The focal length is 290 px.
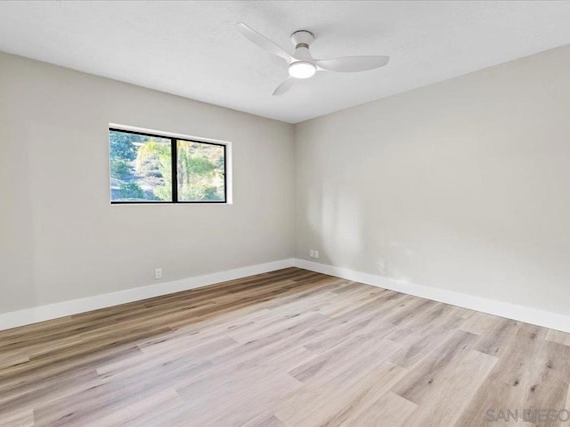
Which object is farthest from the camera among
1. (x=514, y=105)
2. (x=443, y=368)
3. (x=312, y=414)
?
(x=514, y=105)

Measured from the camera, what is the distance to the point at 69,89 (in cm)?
302

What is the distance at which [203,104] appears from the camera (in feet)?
13.1

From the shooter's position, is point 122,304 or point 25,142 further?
point 122,304

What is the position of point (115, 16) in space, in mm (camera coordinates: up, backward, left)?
(1439, -2150, 1230)

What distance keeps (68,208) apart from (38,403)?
6.23ft

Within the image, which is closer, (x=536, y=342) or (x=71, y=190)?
(x=536, y=342)

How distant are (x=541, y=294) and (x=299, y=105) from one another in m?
3.48

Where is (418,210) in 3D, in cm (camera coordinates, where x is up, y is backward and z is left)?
(4, -351, -164)

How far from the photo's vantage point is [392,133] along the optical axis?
3733mm

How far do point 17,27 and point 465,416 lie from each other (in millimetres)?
4071

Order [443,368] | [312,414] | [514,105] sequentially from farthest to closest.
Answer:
[514,105] → [443,368] → [312,414]

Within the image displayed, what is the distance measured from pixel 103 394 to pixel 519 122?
13.2 ft

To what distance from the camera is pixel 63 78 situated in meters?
2.98

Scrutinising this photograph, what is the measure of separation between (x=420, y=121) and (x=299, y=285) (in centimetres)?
263

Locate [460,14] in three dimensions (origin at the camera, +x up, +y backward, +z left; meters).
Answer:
(1.46, -2.08, -1.29)

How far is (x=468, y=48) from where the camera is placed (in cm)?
254

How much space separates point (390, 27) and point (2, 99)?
136 inches

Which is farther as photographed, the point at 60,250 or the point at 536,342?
the point at 60,250

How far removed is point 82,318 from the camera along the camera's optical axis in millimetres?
2983

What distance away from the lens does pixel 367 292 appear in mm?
3698

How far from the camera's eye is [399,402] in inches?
66.6

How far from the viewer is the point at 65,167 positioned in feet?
9.92
